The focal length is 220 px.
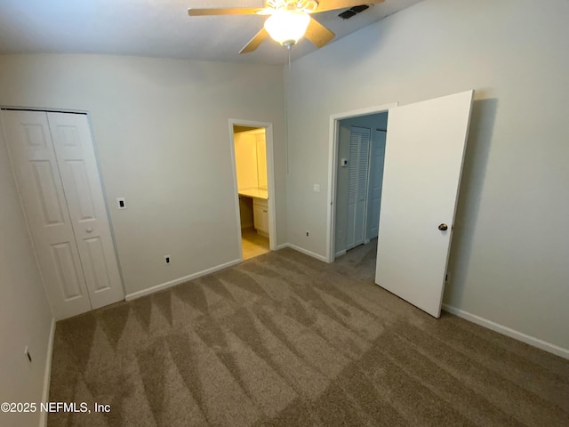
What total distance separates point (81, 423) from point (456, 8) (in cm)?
398

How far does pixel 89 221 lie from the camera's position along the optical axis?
230cm

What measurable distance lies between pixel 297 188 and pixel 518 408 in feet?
9.90

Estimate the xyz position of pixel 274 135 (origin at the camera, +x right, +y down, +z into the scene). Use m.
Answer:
(-0.16, -1.18, 3.42)

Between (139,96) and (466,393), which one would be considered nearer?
(466,393)

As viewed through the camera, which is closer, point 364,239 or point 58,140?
point 58,140

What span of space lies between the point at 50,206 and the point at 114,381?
65.8 inches

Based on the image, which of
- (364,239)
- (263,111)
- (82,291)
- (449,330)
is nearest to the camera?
(449,330)

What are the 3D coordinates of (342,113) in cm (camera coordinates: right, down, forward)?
(72, -124, 279)

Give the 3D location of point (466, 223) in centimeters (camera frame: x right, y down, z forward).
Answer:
(165, 9, 204)

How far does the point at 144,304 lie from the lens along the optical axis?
2490 mm

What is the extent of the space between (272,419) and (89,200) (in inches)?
98.9

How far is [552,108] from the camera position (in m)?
1.56

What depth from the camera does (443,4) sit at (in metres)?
1.88

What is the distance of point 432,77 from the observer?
205 cm

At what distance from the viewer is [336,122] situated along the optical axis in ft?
9.56

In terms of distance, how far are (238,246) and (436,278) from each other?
96.4 inches

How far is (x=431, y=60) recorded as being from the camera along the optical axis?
2.03 meters

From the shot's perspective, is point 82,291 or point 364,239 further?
point 364,239

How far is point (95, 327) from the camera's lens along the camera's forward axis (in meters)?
2.16

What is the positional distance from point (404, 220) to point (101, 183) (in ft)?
10.3

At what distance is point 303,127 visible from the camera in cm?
330

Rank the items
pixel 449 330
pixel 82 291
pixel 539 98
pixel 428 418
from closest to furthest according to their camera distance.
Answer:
pixel 428 418 < pixel 539 98 < pixel 449 330 < pixel 82 291
